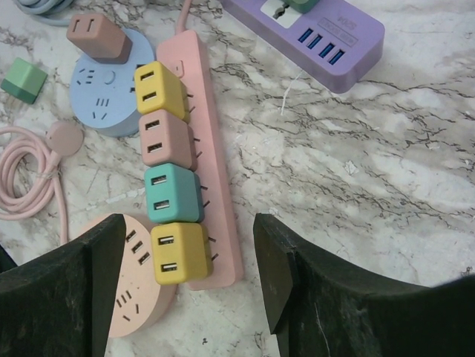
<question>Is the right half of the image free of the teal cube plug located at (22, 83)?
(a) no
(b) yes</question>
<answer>(b) yes</answer>
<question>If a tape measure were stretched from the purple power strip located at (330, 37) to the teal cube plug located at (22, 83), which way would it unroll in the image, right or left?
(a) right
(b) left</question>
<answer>(b) left</answer>
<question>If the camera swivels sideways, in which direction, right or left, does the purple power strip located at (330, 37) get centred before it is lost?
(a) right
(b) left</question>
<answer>(a) right</answer>
